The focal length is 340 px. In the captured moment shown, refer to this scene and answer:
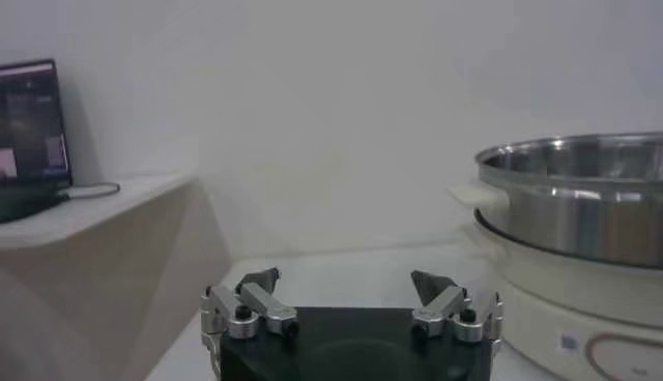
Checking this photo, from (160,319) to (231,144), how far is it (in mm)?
491

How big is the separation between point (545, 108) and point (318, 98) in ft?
1.449

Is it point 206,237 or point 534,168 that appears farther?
point 206,237

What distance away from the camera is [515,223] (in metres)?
0.349

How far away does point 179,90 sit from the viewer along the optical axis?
0.723 m

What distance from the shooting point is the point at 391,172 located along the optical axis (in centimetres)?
71.7

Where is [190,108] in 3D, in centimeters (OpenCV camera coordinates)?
(-30.3, -18.8, 72.9)

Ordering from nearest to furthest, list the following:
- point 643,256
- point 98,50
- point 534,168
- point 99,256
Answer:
point 643,256
point 534,168
point 98,50
point 99,256

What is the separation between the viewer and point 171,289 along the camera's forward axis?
834 millimetres

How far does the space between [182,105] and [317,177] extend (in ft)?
1.076

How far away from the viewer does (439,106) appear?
0.674 m

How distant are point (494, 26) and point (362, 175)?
0.374 meters

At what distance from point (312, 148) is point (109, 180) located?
0.486m

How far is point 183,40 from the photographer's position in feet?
2.284

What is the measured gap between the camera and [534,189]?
0.328 meters

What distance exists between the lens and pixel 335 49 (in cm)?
66.9

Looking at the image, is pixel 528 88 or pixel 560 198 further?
pixel 528 88

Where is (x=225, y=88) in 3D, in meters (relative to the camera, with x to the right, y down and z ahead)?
(-0.222, -0.224, 0.711)

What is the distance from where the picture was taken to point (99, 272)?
83.3 centimetres

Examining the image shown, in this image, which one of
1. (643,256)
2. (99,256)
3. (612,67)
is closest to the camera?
(643,256)

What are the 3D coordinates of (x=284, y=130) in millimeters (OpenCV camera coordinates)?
(-99, -137, 719)

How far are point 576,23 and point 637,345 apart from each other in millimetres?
578

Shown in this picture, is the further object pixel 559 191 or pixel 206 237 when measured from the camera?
pixel 206 237
